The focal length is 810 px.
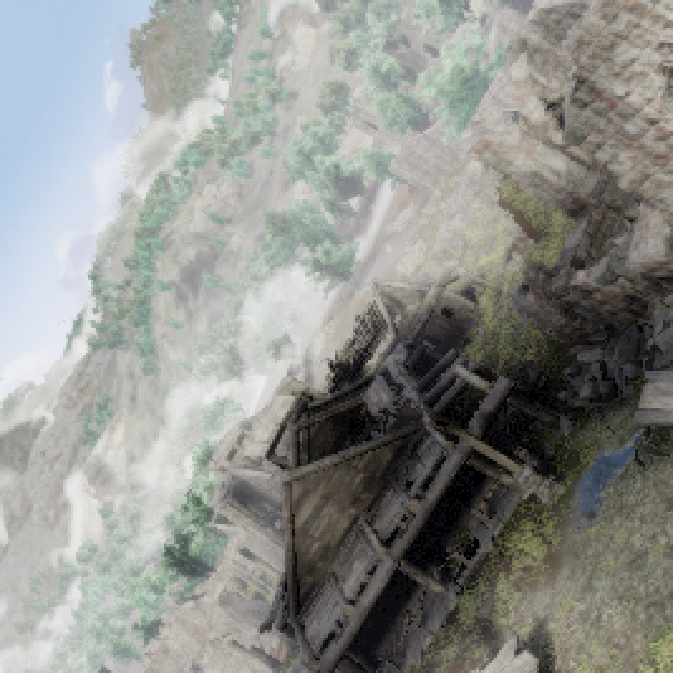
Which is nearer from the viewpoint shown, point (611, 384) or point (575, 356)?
point (611, 384)

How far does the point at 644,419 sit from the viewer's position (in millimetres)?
21282

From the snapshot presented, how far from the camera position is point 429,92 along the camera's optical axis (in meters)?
69.1

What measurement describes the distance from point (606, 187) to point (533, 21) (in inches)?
284

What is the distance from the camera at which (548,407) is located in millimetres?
28653

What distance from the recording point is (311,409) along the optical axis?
143ft

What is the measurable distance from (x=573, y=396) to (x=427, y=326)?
25.3 m

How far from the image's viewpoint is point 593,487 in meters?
23.5

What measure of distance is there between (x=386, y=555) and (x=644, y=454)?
9367 mm

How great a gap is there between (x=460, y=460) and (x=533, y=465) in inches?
108

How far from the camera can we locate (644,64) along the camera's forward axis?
58.9 feet

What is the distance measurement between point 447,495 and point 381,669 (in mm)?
6395

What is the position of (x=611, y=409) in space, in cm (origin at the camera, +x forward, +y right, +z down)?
(2517, 820, 206)

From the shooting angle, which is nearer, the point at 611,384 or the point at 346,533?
the point at 611,384

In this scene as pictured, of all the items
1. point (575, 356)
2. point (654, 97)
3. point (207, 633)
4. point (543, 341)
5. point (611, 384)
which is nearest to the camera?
point (654, 97)

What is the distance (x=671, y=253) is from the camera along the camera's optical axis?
21.7m

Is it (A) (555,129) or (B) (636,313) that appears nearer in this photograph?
(B) (636,313)

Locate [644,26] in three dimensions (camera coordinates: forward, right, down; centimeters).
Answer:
(1719, 650, -667)

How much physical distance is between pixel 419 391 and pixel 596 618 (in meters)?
15.1

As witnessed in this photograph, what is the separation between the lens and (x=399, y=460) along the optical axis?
97.7 ft

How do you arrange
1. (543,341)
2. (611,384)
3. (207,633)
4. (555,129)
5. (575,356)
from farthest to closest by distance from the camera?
(207,633) > (543,341) > (555,129) > (575,356) > (611,384)

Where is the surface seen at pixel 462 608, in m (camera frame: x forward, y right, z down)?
(26.11, 3.83, 8.30)

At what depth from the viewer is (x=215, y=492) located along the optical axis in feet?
226
